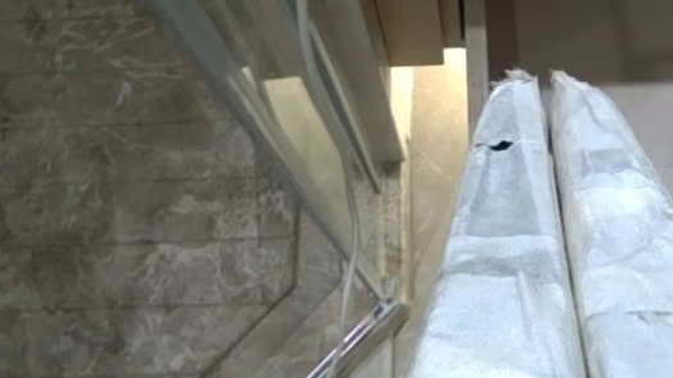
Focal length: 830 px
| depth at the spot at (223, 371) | 901 millimeters |
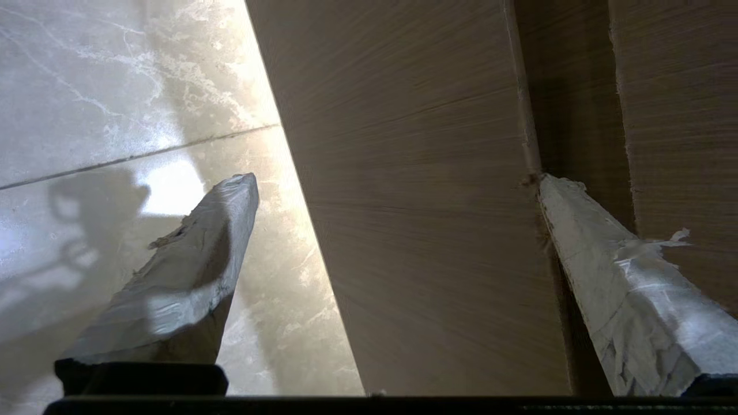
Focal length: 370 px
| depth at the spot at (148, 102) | 405 millimeters |
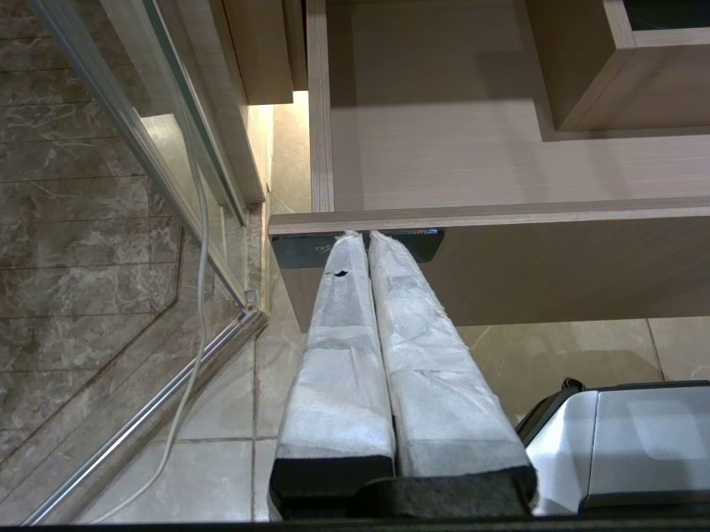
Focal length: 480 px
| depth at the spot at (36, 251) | 640 millimeters |
